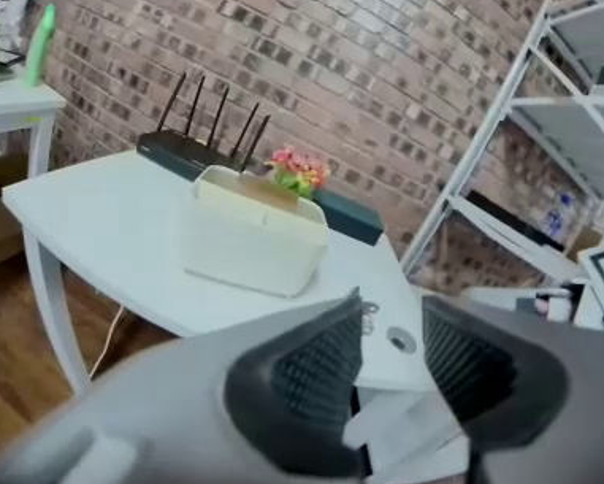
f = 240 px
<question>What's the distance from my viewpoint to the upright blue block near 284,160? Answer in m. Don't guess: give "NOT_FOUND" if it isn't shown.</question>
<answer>NOT_FOUND</answer>
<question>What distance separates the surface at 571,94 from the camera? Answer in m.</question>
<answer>Around 0.465 meters</answer>
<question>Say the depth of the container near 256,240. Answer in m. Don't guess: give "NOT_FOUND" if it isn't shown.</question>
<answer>Around 0.332 meters</answer>
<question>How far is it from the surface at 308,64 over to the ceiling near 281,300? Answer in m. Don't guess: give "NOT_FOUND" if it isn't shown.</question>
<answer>NOT_FOUND</answer>
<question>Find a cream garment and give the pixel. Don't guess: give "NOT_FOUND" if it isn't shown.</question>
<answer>NOT_FOUND</answer>
